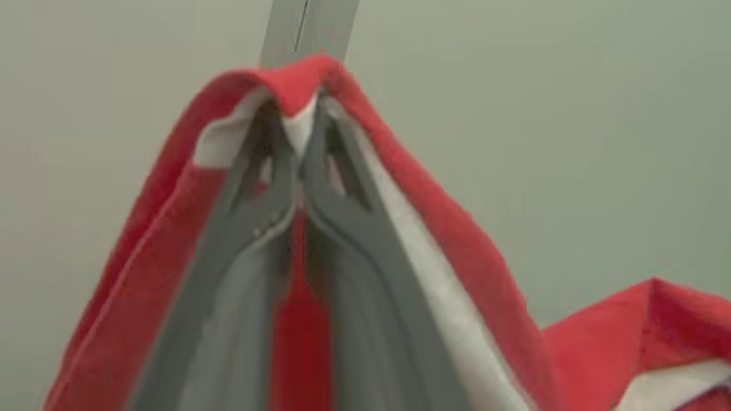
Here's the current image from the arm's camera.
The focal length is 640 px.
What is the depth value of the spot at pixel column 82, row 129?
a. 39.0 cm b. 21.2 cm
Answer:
a
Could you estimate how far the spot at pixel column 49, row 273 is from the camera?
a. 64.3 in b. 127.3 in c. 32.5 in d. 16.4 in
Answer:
d
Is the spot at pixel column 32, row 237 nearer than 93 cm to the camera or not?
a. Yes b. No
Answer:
a
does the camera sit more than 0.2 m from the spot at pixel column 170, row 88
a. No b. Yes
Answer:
b
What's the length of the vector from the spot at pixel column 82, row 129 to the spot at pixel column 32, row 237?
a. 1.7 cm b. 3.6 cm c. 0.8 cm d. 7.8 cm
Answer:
d
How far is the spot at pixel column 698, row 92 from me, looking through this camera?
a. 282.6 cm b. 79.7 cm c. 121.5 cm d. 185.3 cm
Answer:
b
